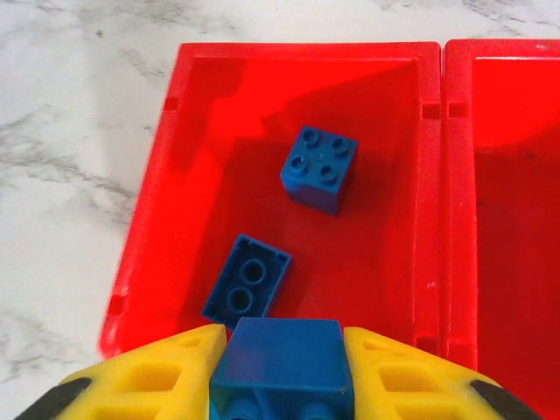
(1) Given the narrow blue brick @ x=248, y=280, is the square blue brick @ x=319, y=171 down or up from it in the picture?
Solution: up
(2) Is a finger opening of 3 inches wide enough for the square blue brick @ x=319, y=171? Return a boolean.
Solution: true
